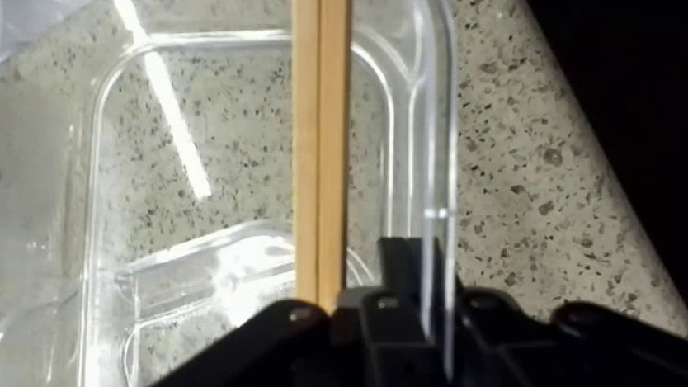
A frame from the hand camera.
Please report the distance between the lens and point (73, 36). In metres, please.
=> 0.347 m
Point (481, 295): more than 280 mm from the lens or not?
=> Nope
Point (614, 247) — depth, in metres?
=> 0.263 m
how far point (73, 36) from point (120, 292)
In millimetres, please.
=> 151 mm
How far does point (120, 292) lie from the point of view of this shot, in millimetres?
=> 327 mm
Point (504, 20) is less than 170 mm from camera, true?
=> Nope
